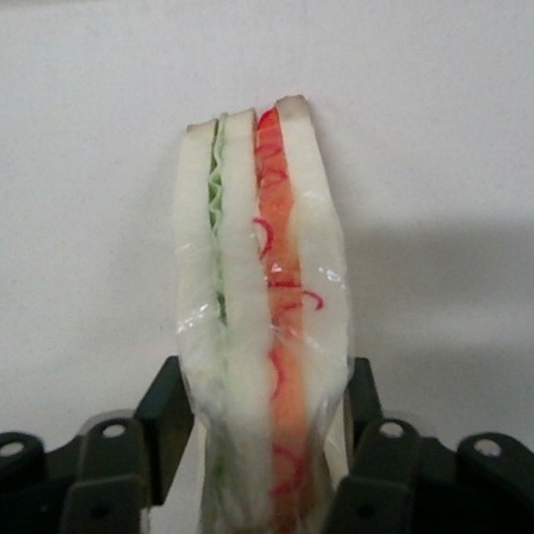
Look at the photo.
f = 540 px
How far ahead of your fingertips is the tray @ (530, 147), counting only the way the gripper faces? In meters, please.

0.053 meters

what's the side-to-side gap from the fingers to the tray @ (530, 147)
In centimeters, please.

Right: 9.6 centimeters

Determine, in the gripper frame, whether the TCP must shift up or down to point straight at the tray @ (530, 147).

Up

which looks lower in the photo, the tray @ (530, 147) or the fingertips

The fingertips

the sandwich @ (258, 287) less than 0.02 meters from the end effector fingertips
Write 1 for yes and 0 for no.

0

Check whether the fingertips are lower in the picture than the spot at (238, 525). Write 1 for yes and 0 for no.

0

